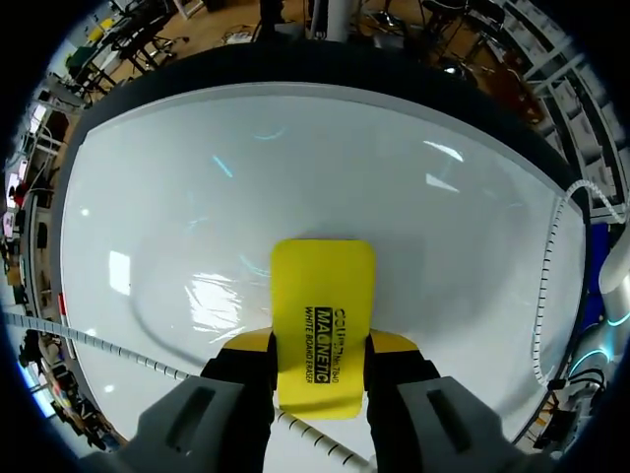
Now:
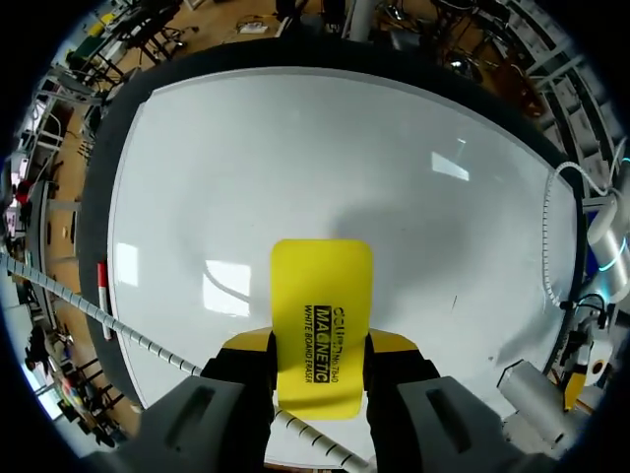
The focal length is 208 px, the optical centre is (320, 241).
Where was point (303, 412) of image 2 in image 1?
moved
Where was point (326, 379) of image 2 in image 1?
moved
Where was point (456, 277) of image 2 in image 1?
hidden
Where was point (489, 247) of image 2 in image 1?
[434, 342]
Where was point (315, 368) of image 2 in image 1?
moved
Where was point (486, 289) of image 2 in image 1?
hidden
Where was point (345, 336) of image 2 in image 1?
moved
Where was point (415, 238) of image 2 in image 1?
hidden
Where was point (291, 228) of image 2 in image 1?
[148, 304]
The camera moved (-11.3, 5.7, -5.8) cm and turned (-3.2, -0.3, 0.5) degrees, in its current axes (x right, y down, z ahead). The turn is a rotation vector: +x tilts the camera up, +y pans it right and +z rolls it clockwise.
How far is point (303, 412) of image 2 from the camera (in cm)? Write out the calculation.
Same point in image 1: it moved, so can't triangulate
Depth by eye ≈ 8.4 cm
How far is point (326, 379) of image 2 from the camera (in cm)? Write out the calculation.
Same point in image 1: it moved, so can't triangulate
Depth by eye ≈ 8.7 cm
